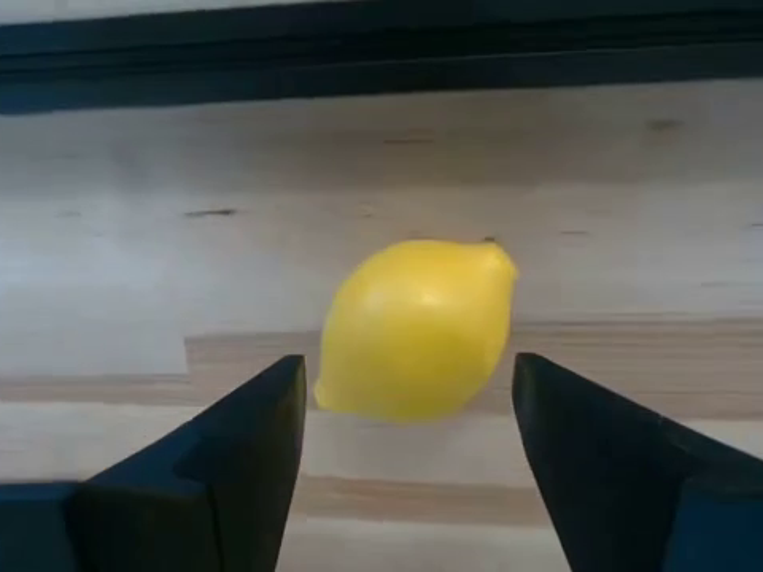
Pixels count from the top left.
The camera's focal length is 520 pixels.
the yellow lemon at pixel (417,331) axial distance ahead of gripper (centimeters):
2.5
